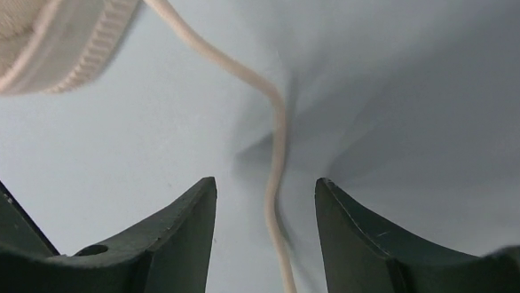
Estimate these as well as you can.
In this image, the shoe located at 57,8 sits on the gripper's left.
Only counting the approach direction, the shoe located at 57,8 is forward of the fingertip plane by 29 millimeters.
